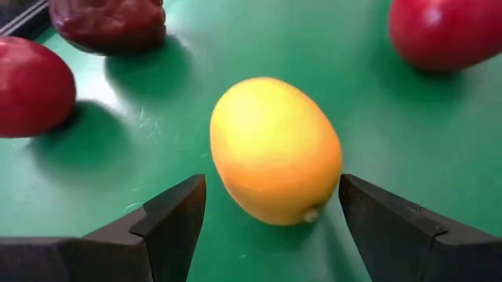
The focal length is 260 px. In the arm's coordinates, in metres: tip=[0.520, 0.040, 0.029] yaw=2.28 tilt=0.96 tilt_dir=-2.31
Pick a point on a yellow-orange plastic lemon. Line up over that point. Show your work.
Yellow-orange plastic lemon: pixel (274, 149)
Going straight down, the gripper lands at: (276, 187)
Error right in the picture ≈ 0.001 m
Error up in the picture ≈ 0.006 m
Picture right, in the arm's axes = (cos(yaw), sin(yaw)) = (cos(2.28), sin(2.28)) = (-0.651, 0.759)
Picture up, in the arm's axes = (-sin(yaw), cos(yaw)) = (-0.759, -0.651)
Move = error right · picture right + error up · picture up = 0.001 · (-0.651, 0.759) + 0.006 · (-0.759, -0.651) = (-0.005, -0.003) m
New position = tip + move = (0.520, 0.040) + (-0.005, -0.003) = (0.515, 0.037) m
Length of the move = √((-0.005)² + (-0.003)²) = 0.006 m
Lined up already (within 0.02 m)? 0.006 < 0.02, so yes
